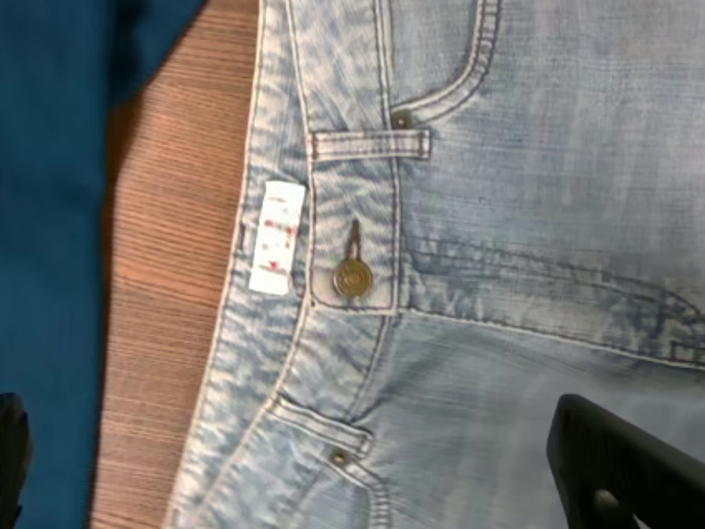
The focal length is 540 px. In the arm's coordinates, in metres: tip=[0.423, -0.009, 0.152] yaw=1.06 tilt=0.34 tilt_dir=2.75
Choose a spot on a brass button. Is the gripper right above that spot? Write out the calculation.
Brass button: pixel (353, 278)
Going straight down, the gripper lands at: (306, 266)
Offset right in the picture ≈ 0.021 m
Offset up in the picture ≈ -0.004 m
Picture right, in the arm's axes = (cos(yaw), sin(yaw)) = (cos(1.06), sin(1.06)) = (0.489, 0.872)
Picture up, in the arm's axes = (-sin(yaw), cos(yaw)) = (-0.872, 0.489)
Move = offset right × picture right + offset up × picture up = 0.021 × (0.489, 0.872) + (-0.004) × (-0.872, 0.489) = (0.014, 0.016) m
Target = tip + move = (0.423, -0.009) + (0.014, 0.016) = (0.437, 0.007) m
Distance to move = √(0.014² + 0.016²) = 0.021 m
Lined up (within 0.02 m)? 0.021 ≥ 0.02, so no
